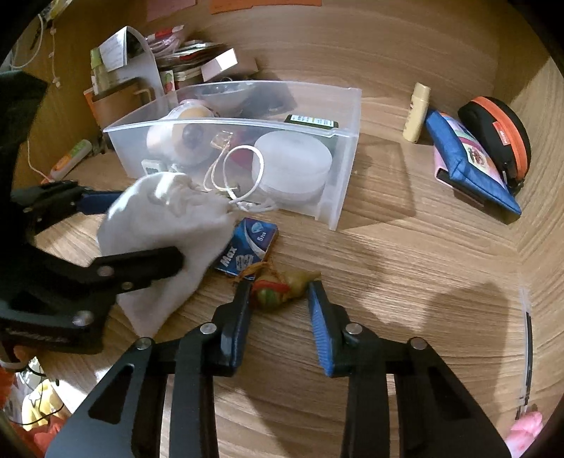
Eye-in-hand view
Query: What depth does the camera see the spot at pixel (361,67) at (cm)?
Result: 25.9cm.
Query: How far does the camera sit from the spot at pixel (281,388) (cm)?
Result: 9.2cm.
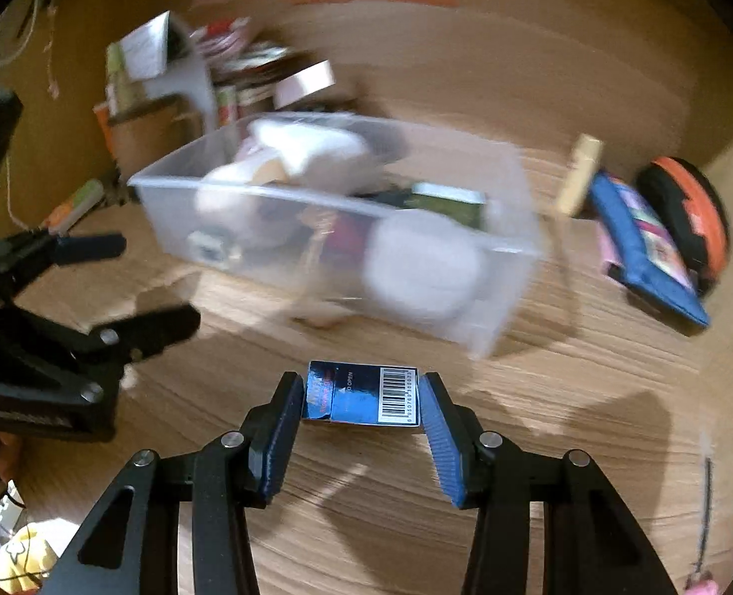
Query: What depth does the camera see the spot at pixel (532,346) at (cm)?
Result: 17.2cm.
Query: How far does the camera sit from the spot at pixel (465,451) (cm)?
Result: 6.9cm.
